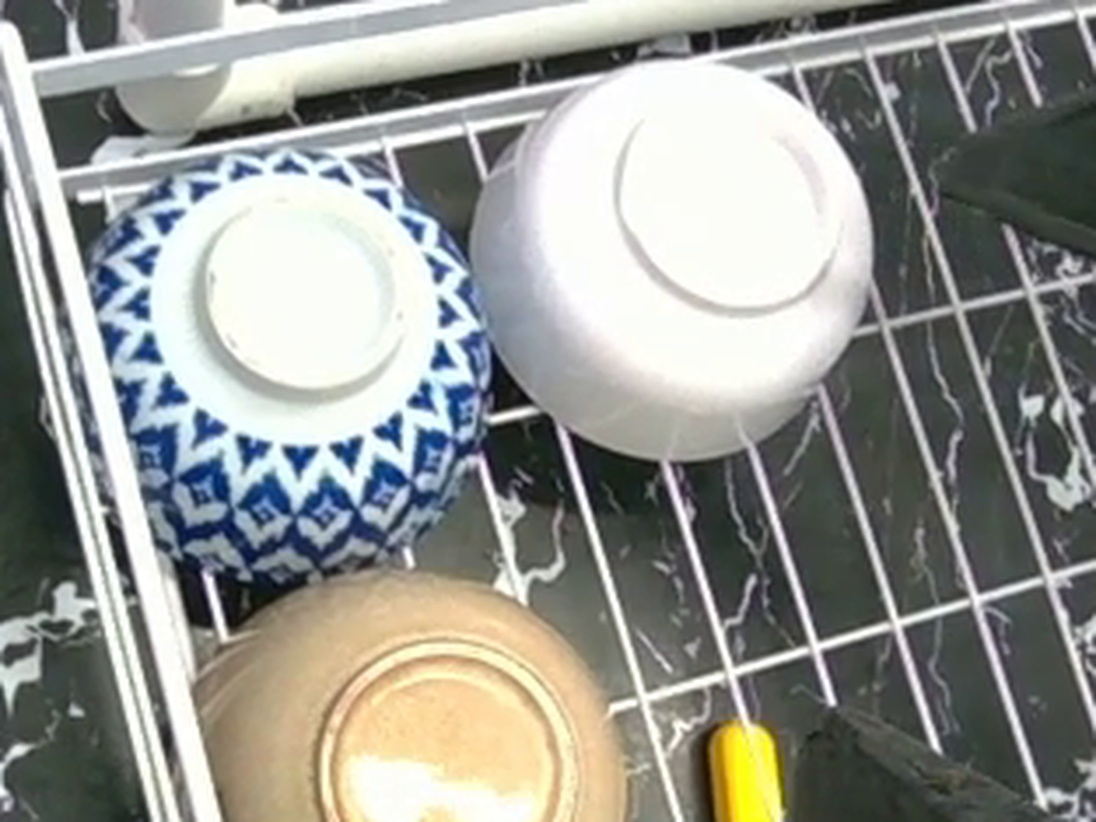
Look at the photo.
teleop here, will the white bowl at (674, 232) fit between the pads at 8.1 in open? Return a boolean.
True
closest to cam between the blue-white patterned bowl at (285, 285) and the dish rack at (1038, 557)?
I'd say the blue-white patterned bowl.
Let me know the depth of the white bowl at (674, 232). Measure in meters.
Looks like 0.376 m.
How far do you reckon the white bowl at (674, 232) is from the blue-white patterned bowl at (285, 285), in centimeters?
approx 10.0 cm
